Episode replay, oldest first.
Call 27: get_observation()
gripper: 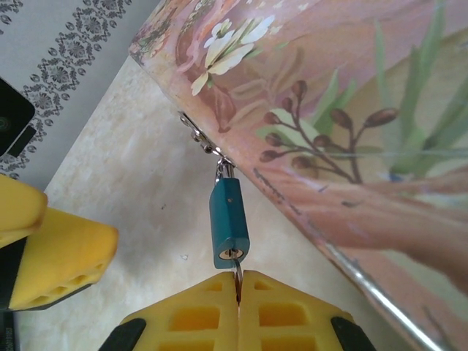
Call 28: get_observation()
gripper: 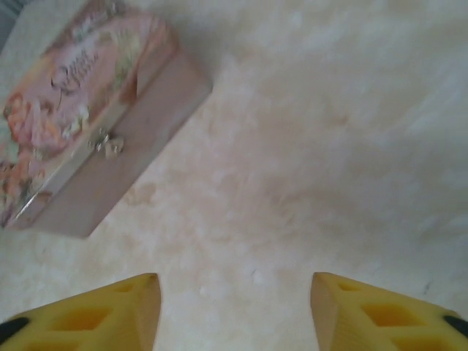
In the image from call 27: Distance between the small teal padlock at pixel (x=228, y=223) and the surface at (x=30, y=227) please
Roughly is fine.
About 0.07 m
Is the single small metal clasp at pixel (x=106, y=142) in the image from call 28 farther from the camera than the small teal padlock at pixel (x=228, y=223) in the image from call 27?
Yes
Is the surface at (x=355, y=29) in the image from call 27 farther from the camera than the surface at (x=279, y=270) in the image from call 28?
No
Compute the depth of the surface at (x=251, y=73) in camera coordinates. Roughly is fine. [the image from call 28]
About 0.31 m
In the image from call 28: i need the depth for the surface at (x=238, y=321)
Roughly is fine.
About 0.23 m
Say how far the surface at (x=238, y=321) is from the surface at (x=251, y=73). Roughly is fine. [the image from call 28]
About 0.24 m
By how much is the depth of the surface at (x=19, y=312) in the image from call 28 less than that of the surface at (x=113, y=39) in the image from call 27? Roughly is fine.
0.26 m
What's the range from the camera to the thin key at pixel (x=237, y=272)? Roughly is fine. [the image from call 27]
About 0.09 m
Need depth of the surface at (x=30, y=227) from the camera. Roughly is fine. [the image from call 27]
About 0.10 m
